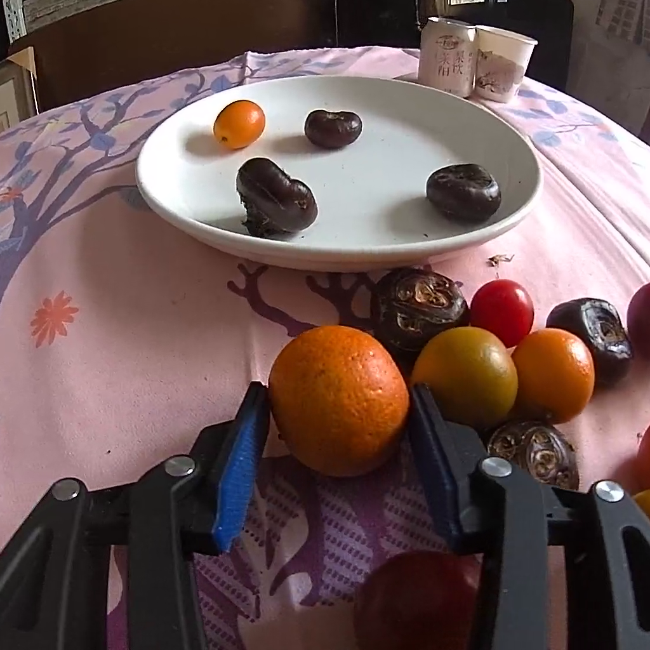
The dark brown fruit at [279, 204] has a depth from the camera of 17.1 centimeters.
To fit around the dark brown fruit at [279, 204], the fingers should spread 3.1 centimeters.
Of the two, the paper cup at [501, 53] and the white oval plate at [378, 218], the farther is the paper cup.
